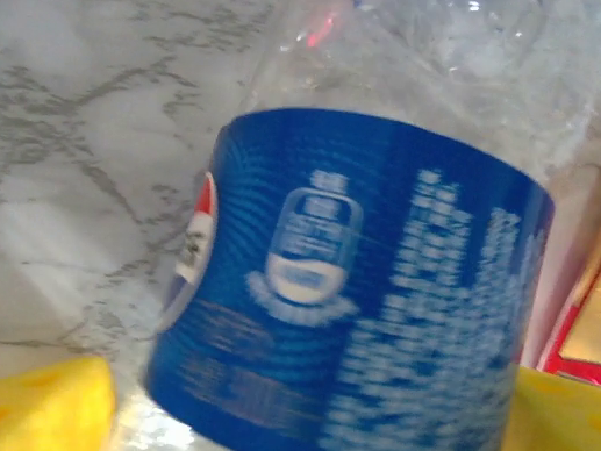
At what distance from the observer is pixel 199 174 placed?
9.8cm

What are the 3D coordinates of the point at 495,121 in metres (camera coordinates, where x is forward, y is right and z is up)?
(0.125, 0.053, 0.028)

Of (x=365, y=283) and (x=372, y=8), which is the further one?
(x=372, y=8)

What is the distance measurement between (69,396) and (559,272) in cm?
12.9

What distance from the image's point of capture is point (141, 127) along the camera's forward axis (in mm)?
94

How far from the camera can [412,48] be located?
4.53 inches

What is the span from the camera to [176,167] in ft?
0.32

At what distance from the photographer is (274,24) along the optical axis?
0.337ft

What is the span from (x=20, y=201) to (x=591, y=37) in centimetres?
15.7

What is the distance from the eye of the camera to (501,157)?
126mm

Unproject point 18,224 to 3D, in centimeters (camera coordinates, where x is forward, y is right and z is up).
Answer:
(8.6, -5.5, 0.0)

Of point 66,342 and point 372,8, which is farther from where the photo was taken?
point 372,8

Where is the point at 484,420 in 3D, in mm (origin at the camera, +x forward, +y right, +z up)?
(69, 28, -30)

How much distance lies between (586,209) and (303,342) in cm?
11.5

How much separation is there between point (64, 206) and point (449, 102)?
9.4cm

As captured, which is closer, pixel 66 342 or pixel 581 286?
pixel 66 342

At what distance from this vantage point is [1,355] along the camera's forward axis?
0.278ft

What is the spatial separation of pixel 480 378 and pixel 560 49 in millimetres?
108

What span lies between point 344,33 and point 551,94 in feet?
0.22

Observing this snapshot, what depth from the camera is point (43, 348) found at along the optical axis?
87 millimetres

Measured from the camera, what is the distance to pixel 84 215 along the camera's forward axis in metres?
0.09

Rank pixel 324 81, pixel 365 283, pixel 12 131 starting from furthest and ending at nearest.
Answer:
pixel 324 81, pixel 12 131, pixel 365 283

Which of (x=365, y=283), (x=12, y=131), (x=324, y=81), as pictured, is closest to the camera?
(x=365, y=283)
